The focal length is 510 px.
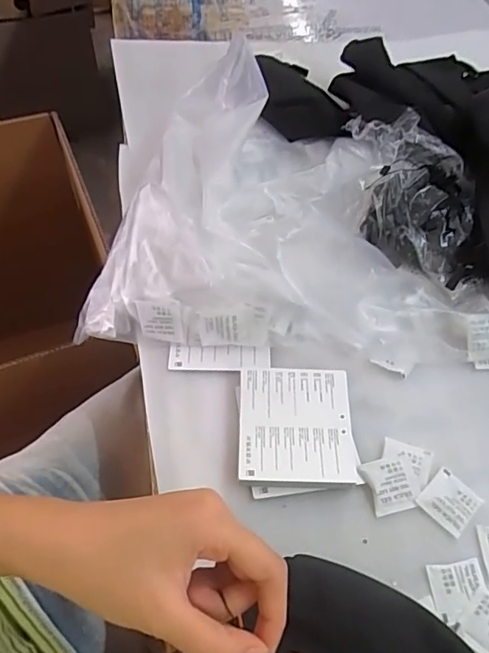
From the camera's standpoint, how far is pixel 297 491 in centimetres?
38.9

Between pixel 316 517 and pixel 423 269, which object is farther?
pixel 423 269

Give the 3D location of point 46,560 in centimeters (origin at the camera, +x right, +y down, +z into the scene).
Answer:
(-9.2, 10.9, 23.4)

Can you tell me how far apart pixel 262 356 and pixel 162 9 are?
2.124 feet

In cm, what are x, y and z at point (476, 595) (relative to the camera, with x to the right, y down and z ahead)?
(16.3, 18.9, 34.9)

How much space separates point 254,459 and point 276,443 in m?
0.022

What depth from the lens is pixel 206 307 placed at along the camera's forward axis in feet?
1.443

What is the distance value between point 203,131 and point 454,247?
28.2 centimetres

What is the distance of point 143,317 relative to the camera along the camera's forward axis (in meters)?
0.453

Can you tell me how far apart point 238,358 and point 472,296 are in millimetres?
229

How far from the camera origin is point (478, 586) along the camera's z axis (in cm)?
35.2

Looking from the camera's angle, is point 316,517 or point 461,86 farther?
point 461,86

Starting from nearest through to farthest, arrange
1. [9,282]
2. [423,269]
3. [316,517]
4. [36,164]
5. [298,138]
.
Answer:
[316,517], [423,269], [298,138], [36,164], [9,282]

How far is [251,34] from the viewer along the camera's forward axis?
2.552 ft

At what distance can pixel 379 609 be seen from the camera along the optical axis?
318 millimetres

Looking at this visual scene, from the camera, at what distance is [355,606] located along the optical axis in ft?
1.047

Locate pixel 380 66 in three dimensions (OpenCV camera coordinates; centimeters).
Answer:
(16.0, -30.4, 62.2)

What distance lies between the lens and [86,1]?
5.126ft

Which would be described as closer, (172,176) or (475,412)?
(475,412)

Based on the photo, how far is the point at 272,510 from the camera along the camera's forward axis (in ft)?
1.252

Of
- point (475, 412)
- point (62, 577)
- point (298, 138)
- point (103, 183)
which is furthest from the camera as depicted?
point (103, 183)

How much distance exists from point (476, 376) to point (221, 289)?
23.9cm
